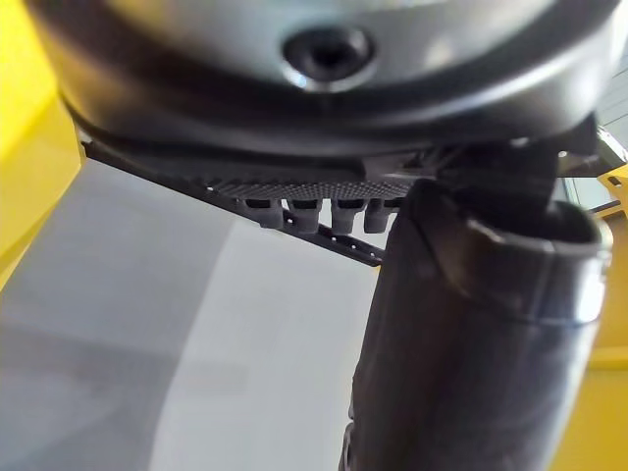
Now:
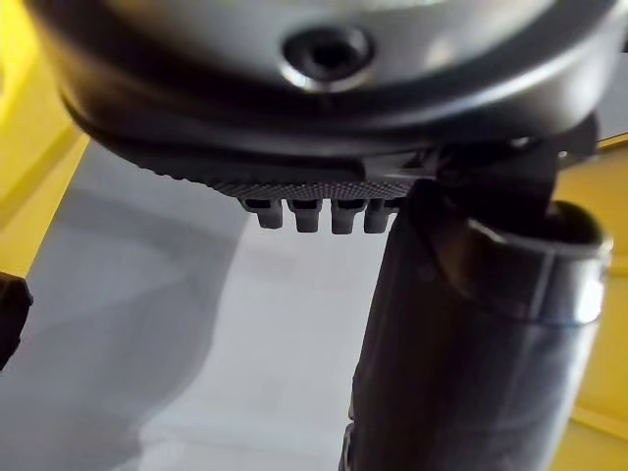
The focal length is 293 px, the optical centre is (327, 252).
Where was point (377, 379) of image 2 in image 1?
on the gripper
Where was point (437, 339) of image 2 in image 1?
on the gripper
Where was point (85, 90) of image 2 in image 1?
on the gripper
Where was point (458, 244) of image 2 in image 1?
on the gripper
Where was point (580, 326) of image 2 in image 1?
on the gripper
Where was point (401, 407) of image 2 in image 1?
on the gripper
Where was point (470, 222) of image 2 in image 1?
on the gripper
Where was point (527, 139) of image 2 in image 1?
on the gripper
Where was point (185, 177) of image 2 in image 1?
on the gripper
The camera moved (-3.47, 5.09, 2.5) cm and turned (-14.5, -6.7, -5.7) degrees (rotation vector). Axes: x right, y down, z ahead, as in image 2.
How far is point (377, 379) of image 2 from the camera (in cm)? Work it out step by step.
Same point in image 1: it moves with the camera, so can't triangulate
Estimated depth ~ 6.6 cm
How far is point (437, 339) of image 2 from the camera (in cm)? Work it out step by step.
Same point in image 1: it moves with the camera, so can't triangulate
Estimated depth ~ 5.3 cm
